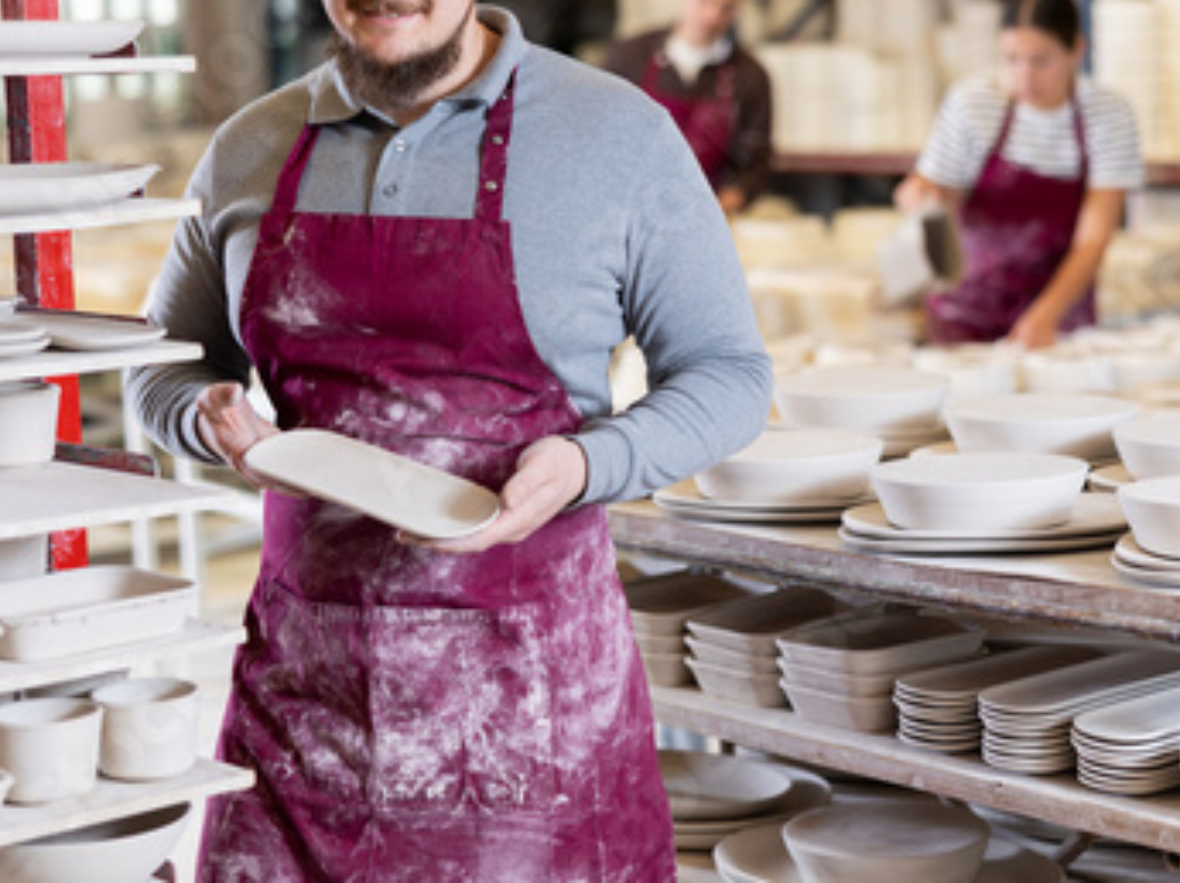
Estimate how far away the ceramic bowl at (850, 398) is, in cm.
328.1
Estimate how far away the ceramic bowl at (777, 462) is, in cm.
294.3
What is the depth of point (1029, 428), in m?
3.07
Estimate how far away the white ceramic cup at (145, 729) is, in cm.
202.7
